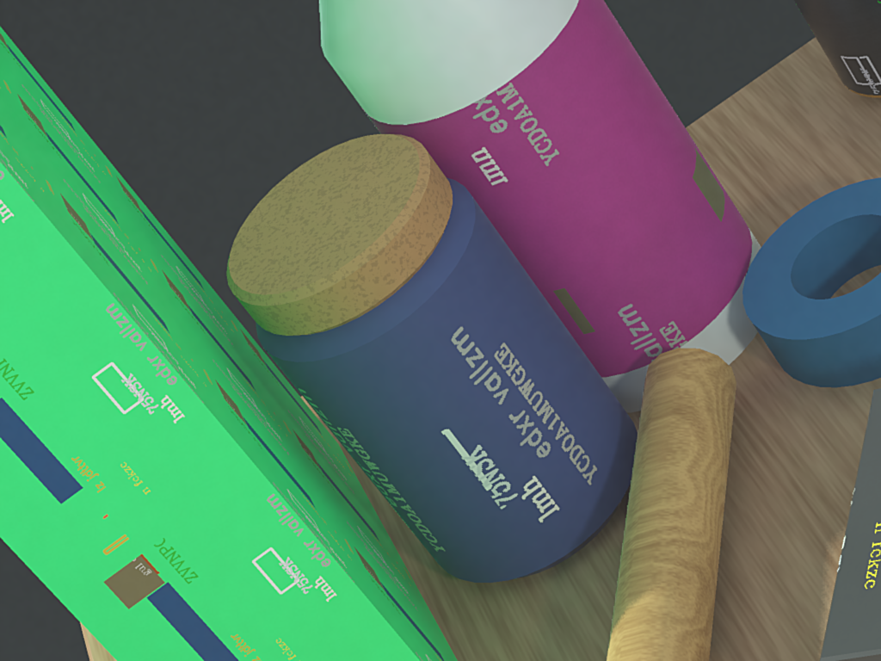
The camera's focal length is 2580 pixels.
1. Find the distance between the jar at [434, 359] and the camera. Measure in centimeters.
The distance between the camera and the jar at [434, 359] comes out to 65.2 centimetres.
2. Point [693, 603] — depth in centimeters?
Looking through the camera, point [693, 603] is about 63.2 centimetres away.
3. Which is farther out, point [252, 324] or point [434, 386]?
Depth comparison of point [252, 324] and point [434, 386]: the farther is point [252, 324].
